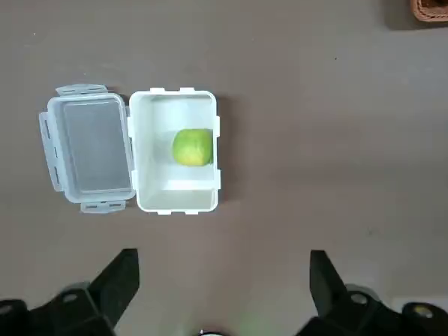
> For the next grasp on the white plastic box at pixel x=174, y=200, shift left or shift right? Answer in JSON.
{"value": "left"}
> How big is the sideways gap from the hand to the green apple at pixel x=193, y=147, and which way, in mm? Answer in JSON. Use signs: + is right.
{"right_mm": -86}
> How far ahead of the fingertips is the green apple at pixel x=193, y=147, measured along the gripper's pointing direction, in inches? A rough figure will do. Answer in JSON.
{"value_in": 15}
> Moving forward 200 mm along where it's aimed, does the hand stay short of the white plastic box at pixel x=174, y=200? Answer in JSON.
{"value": true}
